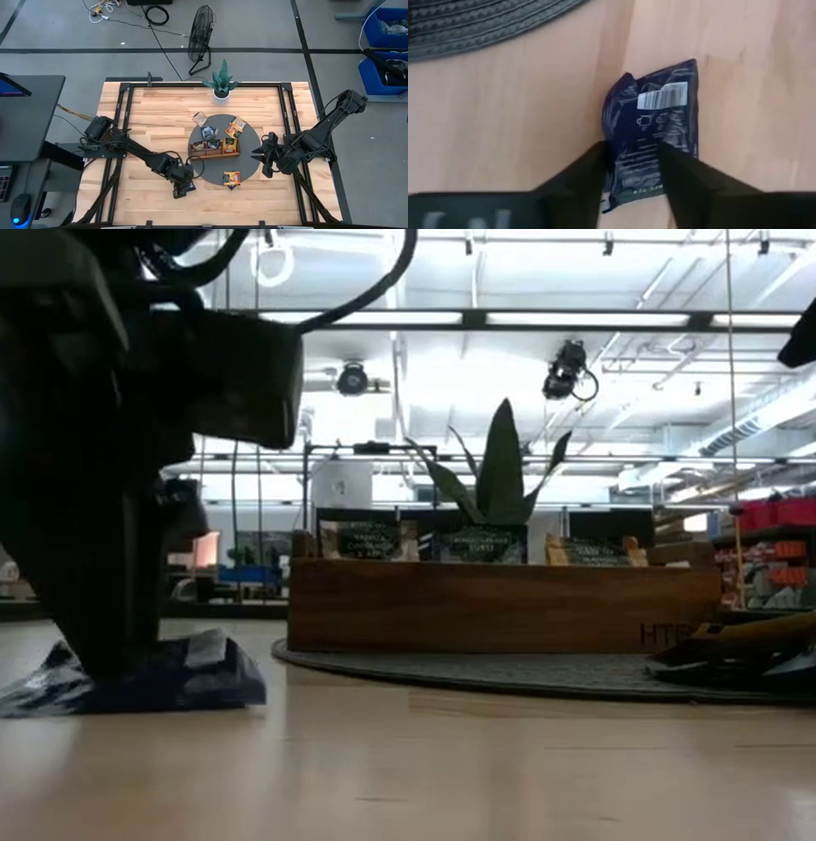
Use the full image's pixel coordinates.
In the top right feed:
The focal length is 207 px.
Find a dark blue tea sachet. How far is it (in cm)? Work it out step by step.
Position in the image: (656, 120)
Edge pixels: (649, 74), (649, 197)
Size in the image = 197 − 74 = 123 px
True size ≈ 6.1 cm
Distance = focal length × true size ÷ size in the image = 207 × 6.1 ÷ 123 = 10.3 cm
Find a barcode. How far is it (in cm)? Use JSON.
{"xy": [663, 96], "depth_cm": 9.7}
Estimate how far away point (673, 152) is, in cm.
8.9
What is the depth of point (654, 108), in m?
0.096
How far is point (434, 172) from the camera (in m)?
0.091
